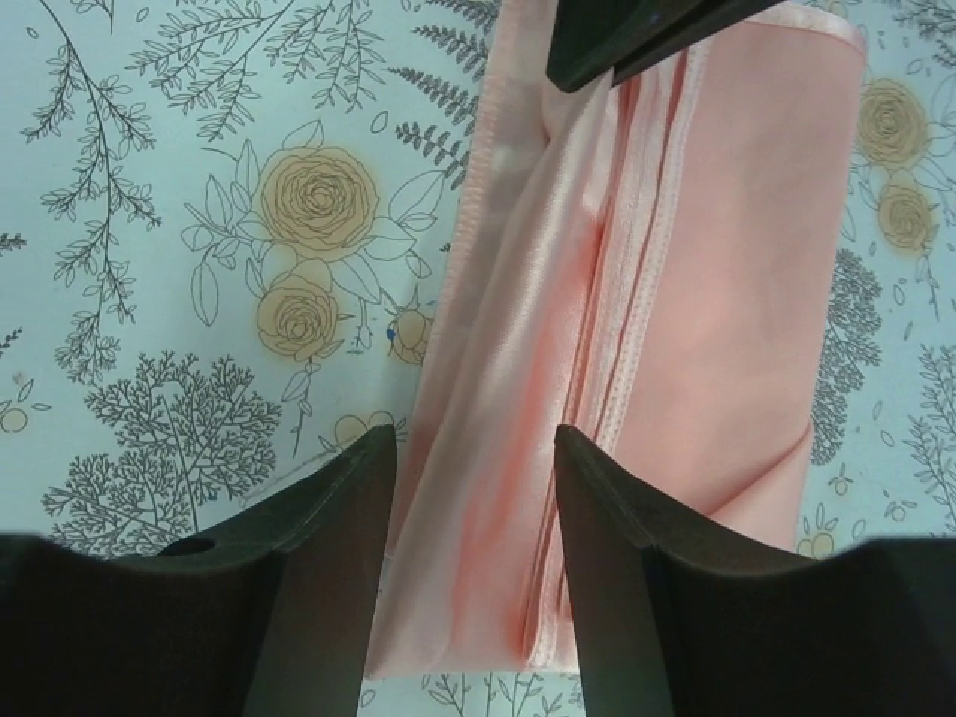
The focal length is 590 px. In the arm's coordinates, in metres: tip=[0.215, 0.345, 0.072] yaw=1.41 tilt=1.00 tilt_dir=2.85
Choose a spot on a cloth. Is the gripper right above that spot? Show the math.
Cloth: at (649, 230)
Where the gripper would land: (450, 439)
Offset right in the image: about 0.073 m
Offset up in the image: about 0.076 m
Image right, in the arm's axes = (cos(yaw), sin(yaw)) = (cos(1.41), sin(1.41)) = (0.160, 0.987)
Image up, in the arm's axes = (-sin(yaw), cos(yaw)) = (-0.987, 0.160)
Move = offset right * image right + offset up * image up = 0.073 * (0.160, 0.987) + 0.076 * (-0.987, 0.160) = (-0.063, 0.084) m
Goal = tip + move = (0.215, 0.345) + (-0.063, 0.084) = (0.152, 0.429) m
Distance to move = sqrt((-0.063)^2 + 0.084^2) = 0.105 m
Lined up (within 0.02 m)? 0.105 >= 0.02, so no
